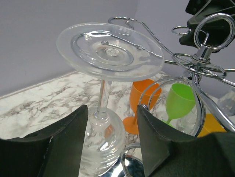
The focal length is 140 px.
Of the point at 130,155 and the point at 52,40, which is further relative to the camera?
the point at 52,40

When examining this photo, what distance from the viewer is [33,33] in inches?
18.52

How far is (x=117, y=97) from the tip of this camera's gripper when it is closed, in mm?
451

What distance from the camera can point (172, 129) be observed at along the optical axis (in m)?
0.088

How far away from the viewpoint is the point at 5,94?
1.631ft

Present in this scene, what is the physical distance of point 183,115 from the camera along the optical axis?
0.423 m

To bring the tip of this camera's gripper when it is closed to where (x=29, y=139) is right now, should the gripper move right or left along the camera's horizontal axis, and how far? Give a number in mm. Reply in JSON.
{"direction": "left", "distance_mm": 35}

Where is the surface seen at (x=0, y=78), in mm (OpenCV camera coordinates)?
(-381, -40, 458)

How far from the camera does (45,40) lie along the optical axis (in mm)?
513

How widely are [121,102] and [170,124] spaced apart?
0.204m

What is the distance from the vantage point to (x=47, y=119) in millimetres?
445

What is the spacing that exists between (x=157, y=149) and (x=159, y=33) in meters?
0.882

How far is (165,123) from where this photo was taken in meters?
0.531

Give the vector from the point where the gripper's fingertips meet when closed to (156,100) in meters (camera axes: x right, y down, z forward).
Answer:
(0.110, 0.008, 0.245)

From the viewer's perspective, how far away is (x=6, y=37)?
0.417 m

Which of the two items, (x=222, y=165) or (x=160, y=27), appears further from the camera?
(x=160, y=27)

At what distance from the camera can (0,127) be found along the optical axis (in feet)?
1.298

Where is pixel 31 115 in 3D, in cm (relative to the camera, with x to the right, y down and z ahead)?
(-27.3, 7.9, 44.3)

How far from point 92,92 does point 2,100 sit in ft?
1.000

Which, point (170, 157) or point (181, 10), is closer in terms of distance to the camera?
point (170, 157)

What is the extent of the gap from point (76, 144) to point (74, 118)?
0.020m

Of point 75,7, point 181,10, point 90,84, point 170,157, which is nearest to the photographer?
point 170,157

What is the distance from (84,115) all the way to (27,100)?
0.457 metres

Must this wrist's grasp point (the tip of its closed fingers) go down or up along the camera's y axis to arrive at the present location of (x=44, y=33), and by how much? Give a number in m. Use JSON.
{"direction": "up", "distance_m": 0.217}

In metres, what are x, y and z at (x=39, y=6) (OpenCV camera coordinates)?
(-0.246, -0.259, 0.443)

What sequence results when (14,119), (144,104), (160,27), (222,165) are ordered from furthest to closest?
1. (160,27)
2. (14,119)
3. (144,104)
4. (222,165)

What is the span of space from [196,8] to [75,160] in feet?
1.287
